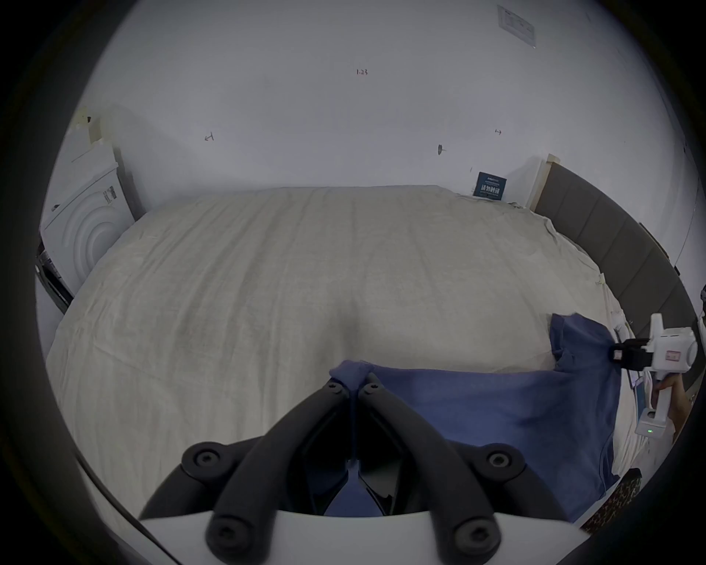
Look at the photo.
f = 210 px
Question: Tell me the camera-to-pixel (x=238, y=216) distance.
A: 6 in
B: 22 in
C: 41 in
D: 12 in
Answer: B

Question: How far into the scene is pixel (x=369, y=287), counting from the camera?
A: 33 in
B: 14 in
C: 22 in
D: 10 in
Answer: B

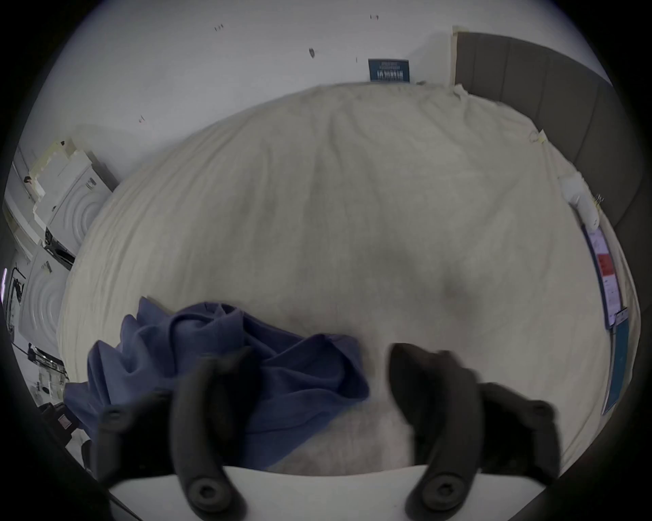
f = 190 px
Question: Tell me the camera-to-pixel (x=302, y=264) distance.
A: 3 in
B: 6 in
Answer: B

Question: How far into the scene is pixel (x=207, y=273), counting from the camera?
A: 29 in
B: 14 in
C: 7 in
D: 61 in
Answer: C

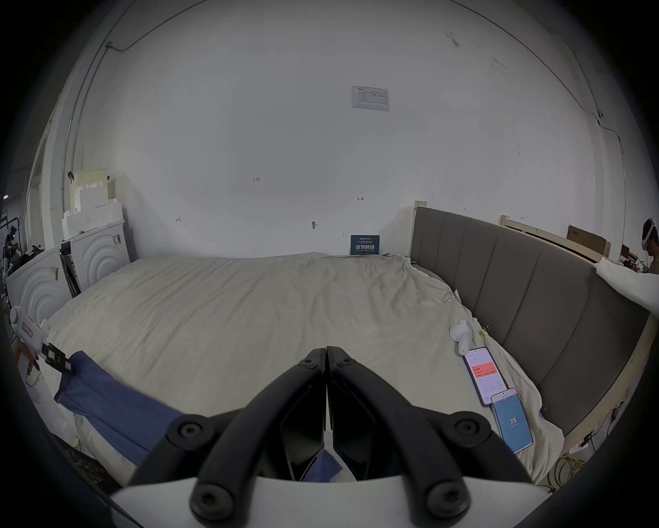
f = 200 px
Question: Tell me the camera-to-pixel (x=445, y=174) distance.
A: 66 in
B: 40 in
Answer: B

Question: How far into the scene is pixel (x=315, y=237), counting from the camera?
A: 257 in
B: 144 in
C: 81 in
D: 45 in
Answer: D

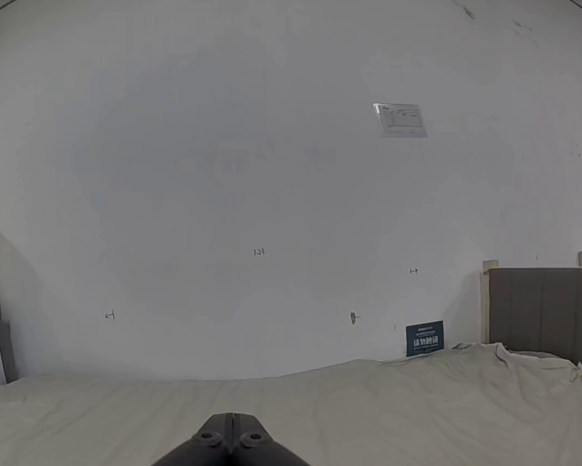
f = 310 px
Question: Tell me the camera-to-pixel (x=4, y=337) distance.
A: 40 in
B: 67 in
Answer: A

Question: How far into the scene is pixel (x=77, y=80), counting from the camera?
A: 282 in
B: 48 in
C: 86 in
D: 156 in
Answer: B

